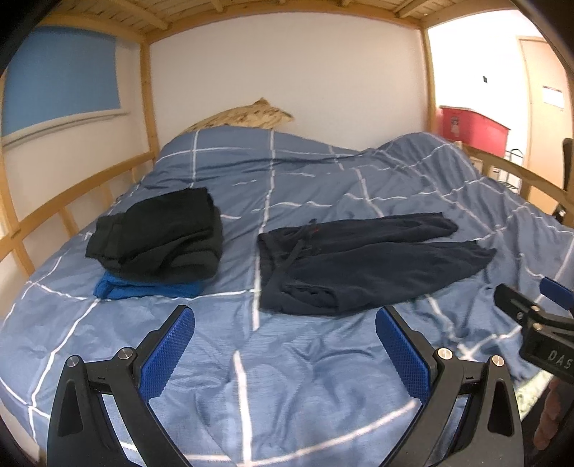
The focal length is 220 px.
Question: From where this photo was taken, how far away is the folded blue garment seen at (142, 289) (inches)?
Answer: Somewhere near 13.2 inches.

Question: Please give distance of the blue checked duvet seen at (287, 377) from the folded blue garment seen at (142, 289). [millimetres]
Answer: Roughly 296 millimetres in a straight line.

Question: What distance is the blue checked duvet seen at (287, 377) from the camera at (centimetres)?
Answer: Roughly 20.9 centimetres from the viewpoint.

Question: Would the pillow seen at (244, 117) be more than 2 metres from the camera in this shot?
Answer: No.

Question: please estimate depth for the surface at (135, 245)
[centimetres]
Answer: It's roughly 28.9 centimetres from the lens.

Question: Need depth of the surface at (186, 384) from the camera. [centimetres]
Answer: I'd say 19.2 centimetres.

